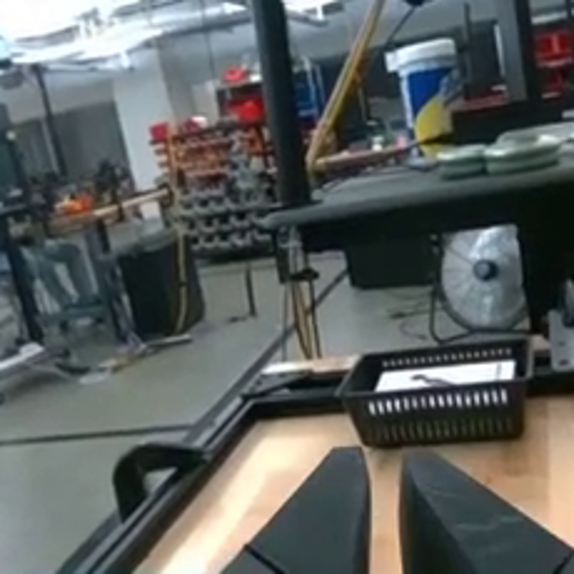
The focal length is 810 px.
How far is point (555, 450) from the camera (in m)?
0.59
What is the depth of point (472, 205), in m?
1.06
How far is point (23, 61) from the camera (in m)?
4.99
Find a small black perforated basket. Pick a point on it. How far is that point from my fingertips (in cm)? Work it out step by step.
Where the fingertips would meet: pixel (384, 483), depth ≈ 11.0 cm
Small black perforated basket: pixel (437, 413), depth ≈ 62.9 cm
Forward = object depth - fingertip depth = 62.9 - 11.0 = 51.9 cm
Right of the fingertips ≈ 9.0 cm
Down from the fingertips ≈ 3.6 cm
Total distance = √(forward² + right² + down²) = √(51.9² + 9.0² + 3.6²) = 52.8 cm
